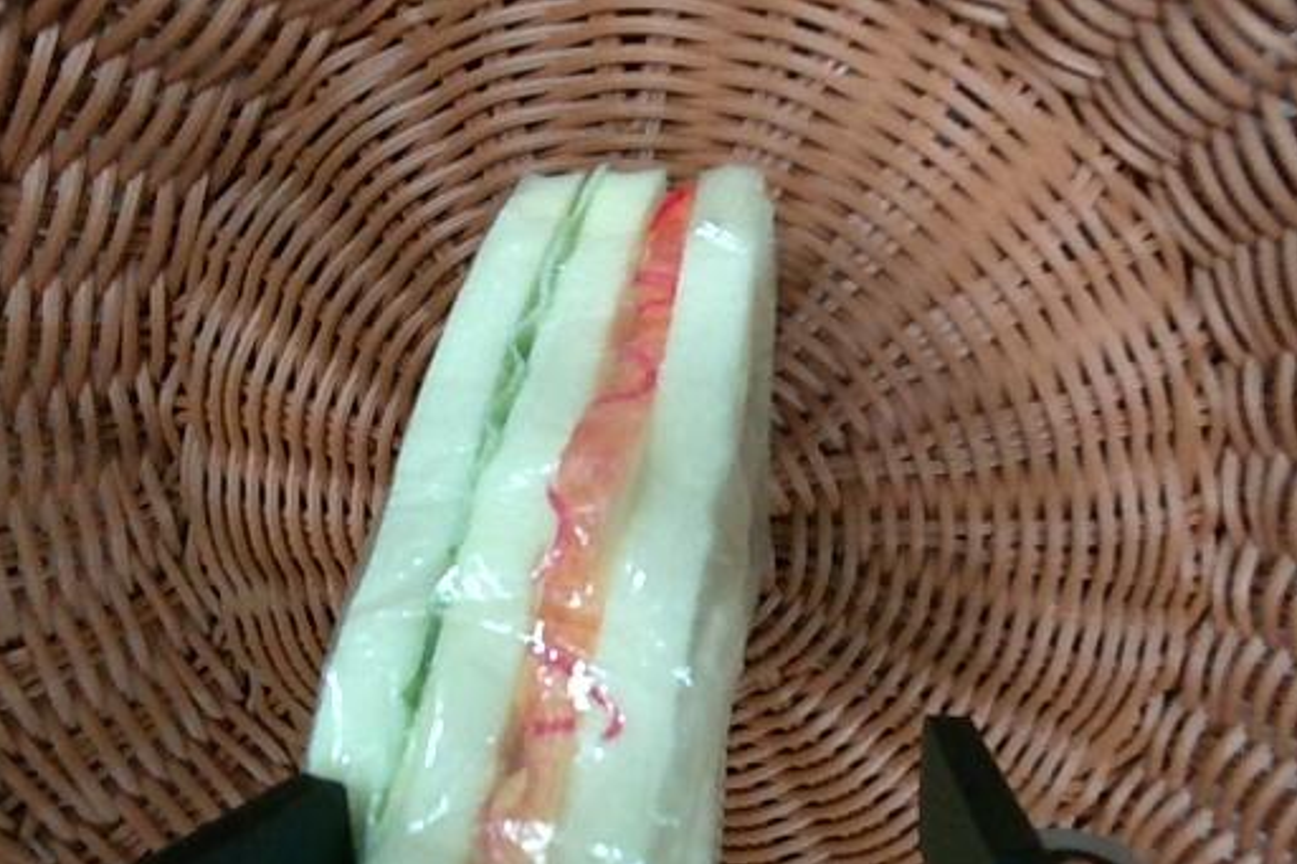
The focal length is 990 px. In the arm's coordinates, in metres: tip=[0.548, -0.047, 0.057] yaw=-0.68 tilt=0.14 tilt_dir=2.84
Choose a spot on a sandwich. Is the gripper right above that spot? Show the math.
Sandwich: pixel (583, 606)
Going straight down, the gripper lands at: (640, 730)
Gap right in the image ≈ 0.000 m
Gap up in the image ≈ 0.038 m
Image right, in the arm's axes = (cos(yaw), sin(yaw)) = (cos(-0.68), sin(-0.68)) = (0.778, -0.629)
Image up, in the arm's axes = (-sin(yaw), cos(yaw)) = (0.629, 0.778)
Move = gap right × image right + gap up × image up = 0.000 × (0.778, -0.629) + 0.038 × (0.629, 0.778) = (0.024, 0.030) m
Target = tip + move = (0.548, -0.047) + (0.024, 0.030) = (0.572, -0.017) m
Distance to move = √(0.024² + 0.030²) = 0.038 m
Lined up (within 0.02 m)? 0.038 ≥ 0.02, so no
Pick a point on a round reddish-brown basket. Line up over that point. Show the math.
Round reddish-brown basket: pixel (1113, 432)
Going straight down, the gripper lands at: (640, 730)
Gap right in the image ≈ 0.083 m
Gap up in the image ≈ 0.044 m
Image right, in the arm's axes = (cos(yaw), sin(yaw)) = (cos(-0.68), sin(-0.68)) = (0.778, -0.629)
Image up, in the arm's axes = (-sin(yaw), cos(yaw)) = (0.629, 0.778)
Move = gap right × image right + gap up × image up = 0.083 × (0.778, -0.629) + 0.044 × (0.629, 0.778) = (0.092, -0.018) m
Target = tip + move = (0.548, -0.047) + (0.092, -0.018) = (0.640, -0.065) m
Distance to move = √(0.092² + (-0.018)²) = 0.094 m
Lined up before moving (within 0.02 m)? 0.094 ≥ 0.02, so no
